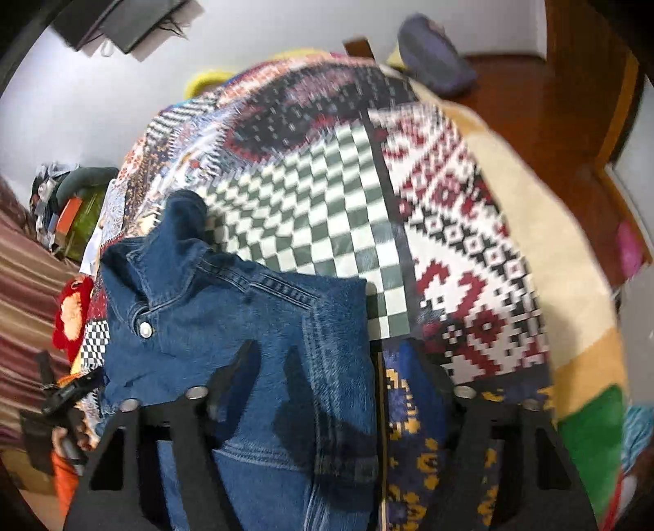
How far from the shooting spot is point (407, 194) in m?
0.157

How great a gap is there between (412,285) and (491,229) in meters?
0.061

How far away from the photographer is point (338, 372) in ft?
0.379

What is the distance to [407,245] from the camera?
0.489 feet

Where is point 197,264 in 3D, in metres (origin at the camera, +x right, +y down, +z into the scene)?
(-0.108, -0.009, 0.185)

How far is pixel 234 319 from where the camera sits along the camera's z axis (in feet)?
0.594

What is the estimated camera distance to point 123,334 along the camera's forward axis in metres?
0.251

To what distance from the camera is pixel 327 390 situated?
11.4 centimetres

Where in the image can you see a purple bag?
[433, 53]

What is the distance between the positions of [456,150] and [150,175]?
1.870ft

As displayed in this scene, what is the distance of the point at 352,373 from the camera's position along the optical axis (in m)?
0.116

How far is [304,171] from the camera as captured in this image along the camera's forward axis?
8.58 inches

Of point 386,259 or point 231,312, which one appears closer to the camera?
point 386,259

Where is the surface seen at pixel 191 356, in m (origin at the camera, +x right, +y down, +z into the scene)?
(-0.122, 0.072, 0.190)

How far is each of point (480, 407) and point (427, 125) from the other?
202 millimetres

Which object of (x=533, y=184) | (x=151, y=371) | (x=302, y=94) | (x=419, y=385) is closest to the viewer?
(x=419, y=385)

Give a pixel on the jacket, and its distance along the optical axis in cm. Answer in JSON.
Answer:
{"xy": [229, 319], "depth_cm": 18.3}

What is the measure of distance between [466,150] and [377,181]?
75 millimetres

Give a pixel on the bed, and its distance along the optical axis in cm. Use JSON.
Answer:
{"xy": [470, 229], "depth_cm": 13.2}

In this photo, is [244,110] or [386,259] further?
[244,110]
